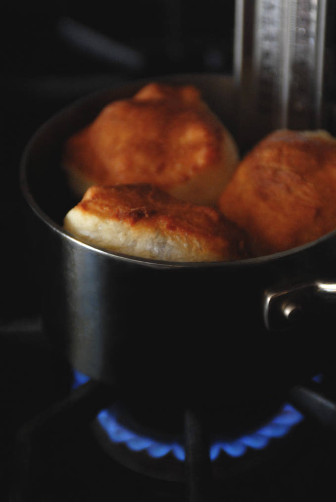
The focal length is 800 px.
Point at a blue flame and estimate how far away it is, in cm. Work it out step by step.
Position in the image: (177, 449)
Endpoints: (103, 428), (300, 422)
Size in pixels = √((300 − 103)² + (428 − 422)²) = 197 px
True size ≈ 10.1 cm
Distance = focal length × true size ÷ size in pixels = 800 × 10.1 ÷ 197 = 41.0 cm
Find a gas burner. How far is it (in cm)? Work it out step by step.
Position in the image: (171, 445)
Endpoints: (97, 437), (288, 433)
Size in pixels = √((288 − 97)² + (437 − 433)²) = 191 px
True size ≈ 9.7 cm
Distance = focal length × true size ÷ size in pixels = 800 × 9.7 ÷ 191 = 40.6 cm
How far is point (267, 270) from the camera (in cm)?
32.1
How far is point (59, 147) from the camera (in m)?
0.444
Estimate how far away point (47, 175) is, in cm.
43.5
